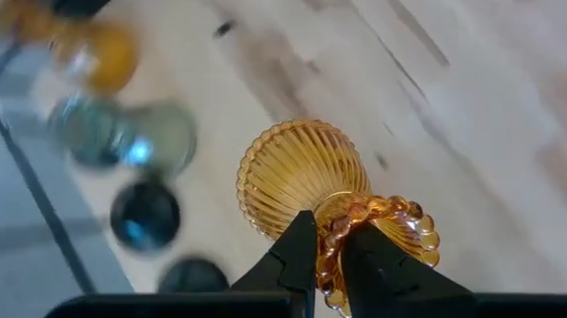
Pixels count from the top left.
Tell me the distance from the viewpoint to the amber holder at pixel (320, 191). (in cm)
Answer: 12.6 cm
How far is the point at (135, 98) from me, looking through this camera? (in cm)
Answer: 31.3 cm
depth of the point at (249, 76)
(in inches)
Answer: 17.3 in
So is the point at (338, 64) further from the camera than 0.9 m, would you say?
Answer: No
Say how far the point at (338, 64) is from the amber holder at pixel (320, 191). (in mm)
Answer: 313 mm
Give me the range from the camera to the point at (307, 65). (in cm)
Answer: 41.8 cm
